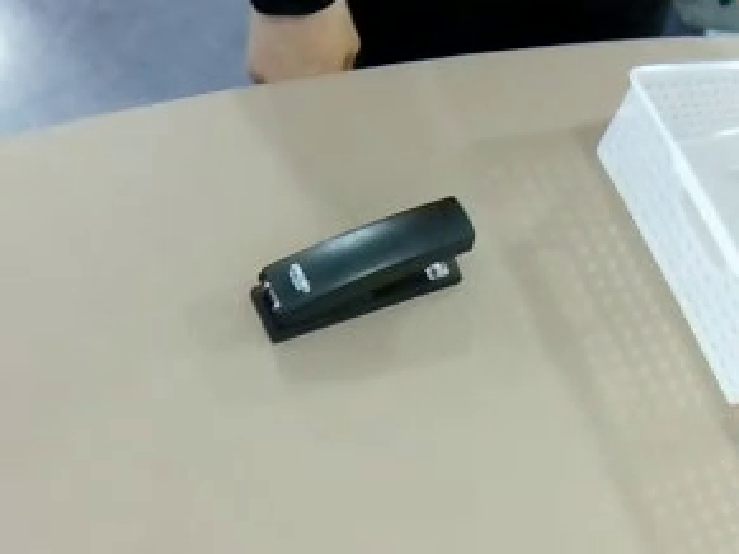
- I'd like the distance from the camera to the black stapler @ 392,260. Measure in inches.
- About 18.2 inches.
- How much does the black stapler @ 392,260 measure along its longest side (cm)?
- I'd put the black stapler @ 392,260 at 12.0 centimeters.
